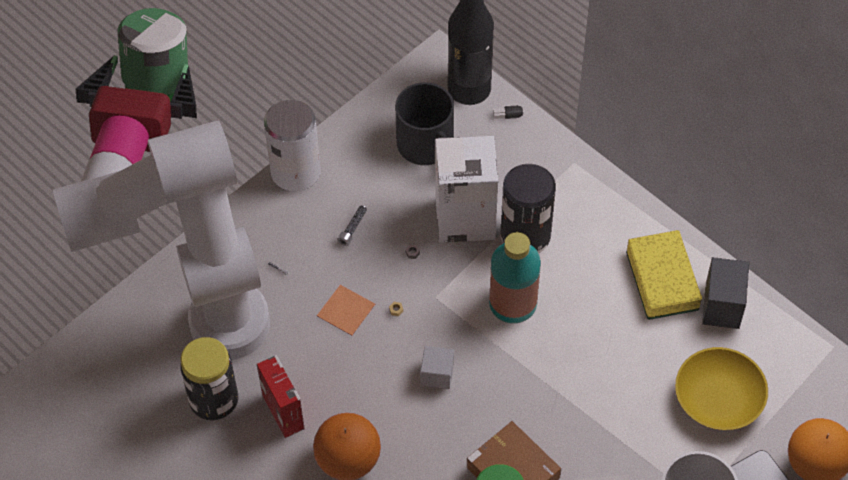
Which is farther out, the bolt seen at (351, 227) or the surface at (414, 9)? The surface at (414, 9) is deeper.
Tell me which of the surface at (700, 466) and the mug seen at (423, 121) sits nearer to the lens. The surface at (700, 466) is closer to the camera.
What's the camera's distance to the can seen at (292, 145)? Approximately 2.27 metres.
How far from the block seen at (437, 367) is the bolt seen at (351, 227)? Best guess: 0.24 metres.
